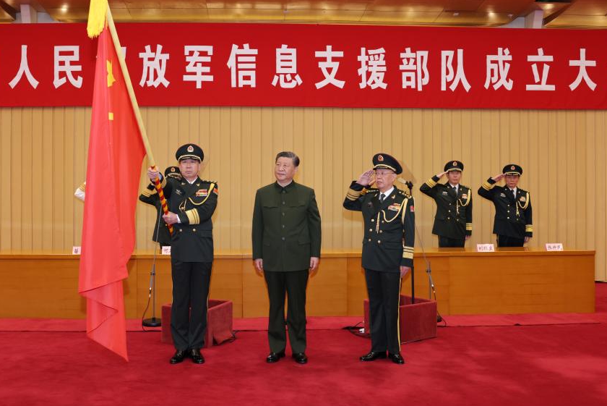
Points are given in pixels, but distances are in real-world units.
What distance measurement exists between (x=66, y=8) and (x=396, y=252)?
17.4 ft

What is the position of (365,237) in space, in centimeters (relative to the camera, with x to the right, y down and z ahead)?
(43, 24, 402)

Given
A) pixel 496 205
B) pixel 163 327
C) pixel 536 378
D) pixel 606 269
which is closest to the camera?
pixel 536 378

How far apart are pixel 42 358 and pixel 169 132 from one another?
373 cm

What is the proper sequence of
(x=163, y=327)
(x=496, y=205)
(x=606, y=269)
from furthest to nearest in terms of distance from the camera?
(x=606, y=269) > (x=496, y=205) > (x=163, y=327)

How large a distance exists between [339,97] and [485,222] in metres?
2.49

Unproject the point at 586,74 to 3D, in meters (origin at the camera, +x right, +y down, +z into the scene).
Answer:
(3.52, -1.60, 7.21)

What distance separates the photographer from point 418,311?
4.41m

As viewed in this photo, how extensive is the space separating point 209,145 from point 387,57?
8.01 feet

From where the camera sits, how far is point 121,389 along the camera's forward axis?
3.19 meters

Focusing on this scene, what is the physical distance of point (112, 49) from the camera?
2913 mm

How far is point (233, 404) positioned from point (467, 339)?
7.24 ft

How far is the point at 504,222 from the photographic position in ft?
19.6

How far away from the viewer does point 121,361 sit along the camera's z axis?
3.73 meters

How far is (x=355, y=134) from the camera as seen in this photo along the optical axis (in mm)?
7187

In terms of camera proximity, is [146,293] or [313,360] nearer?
[313,360]

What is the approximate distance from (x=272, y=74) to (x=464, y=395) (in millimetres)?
4711

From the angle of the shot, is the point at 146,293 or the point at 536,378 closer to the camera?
the point at 536,378

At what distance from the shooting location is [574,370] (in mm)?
3697

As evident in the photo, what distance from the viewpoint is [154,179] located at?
3393 millimetres

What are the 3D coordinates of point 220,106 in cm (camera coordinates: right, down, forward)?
(-103, -119, 699)

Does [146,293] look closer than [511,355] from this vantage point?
No

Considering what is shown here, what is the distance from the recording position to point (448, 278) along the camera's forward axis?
17.3 ft
